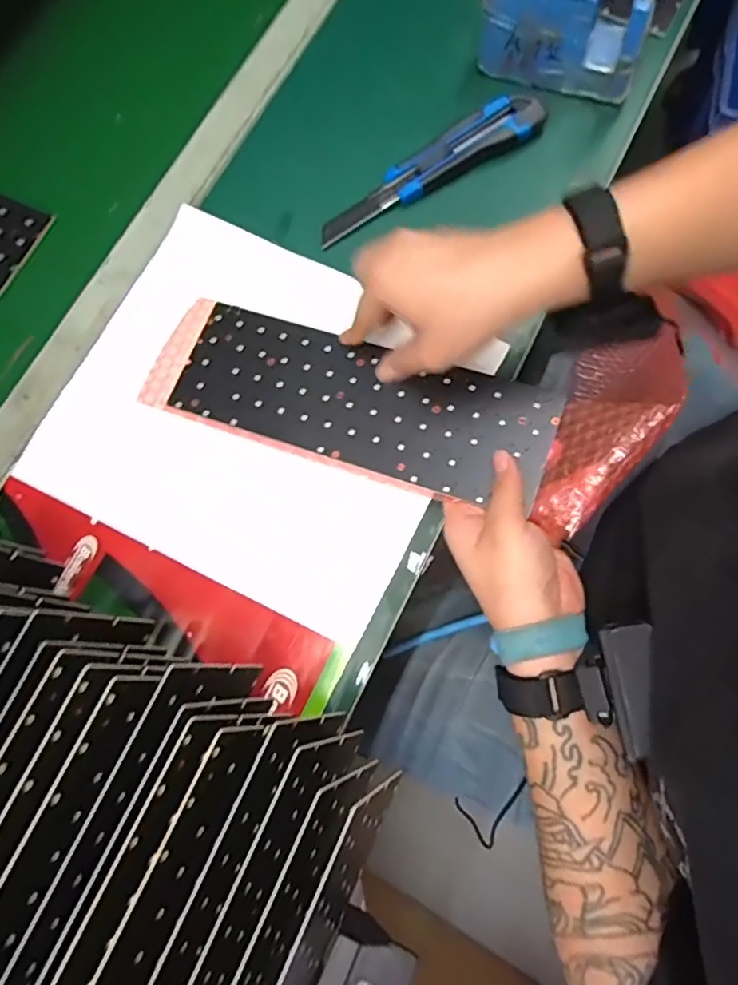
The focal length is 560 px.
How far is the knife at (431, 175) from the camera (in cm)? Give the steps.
Edges: (323, 226), (544, 107)
True span across the view: about 20.6 cm
Apparent span = sqrt((544 - 323)^2 + (226 - 107)^2) = 251 px
Distance = focal length * true span / apparent span = 560 * 20.6 / 251 = 46.0 cm
